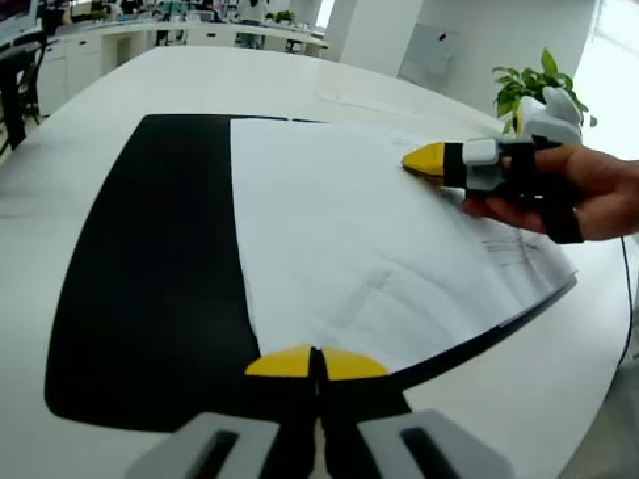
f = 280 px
Q: Which is nearest the camera out of the spot at pixel [487, 121] and the spot at pixel [158, 184]?
A: The spot at pixel [158, 184].
Q: How far does the camera sit from the spot at pixel [408, 76]? Use inches. Round it.
A: 120 inches.
Q: The spot at pixel [156, 141] — depth? Use inches. Round it.
A: 9 inches.
Q: Depth reading at the spot at pixel [471, 83]? Use inches. Round it.
A: 89 inches.
Q: Is the spot at pixel [398, 410] in front of the spot at pixel [398, 37], as seen from the camera?
A: Yes.
